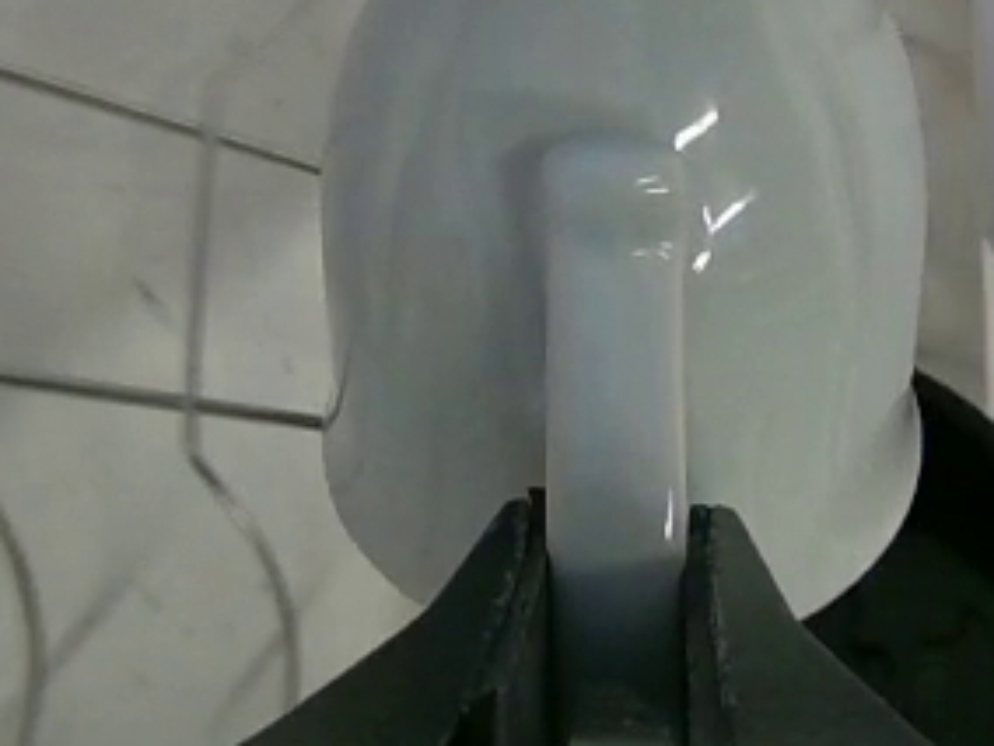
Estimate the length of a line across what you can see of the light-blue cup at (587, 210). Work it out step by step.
Real span ≈ 6.8 cm
Opposite edges: (323, 210), (922, 210)
Apparent span = 922 - 323 = 599 px
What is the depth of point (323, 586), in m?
0.213
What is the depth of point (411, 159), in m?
0.144
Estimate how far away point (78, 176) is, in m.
0.192
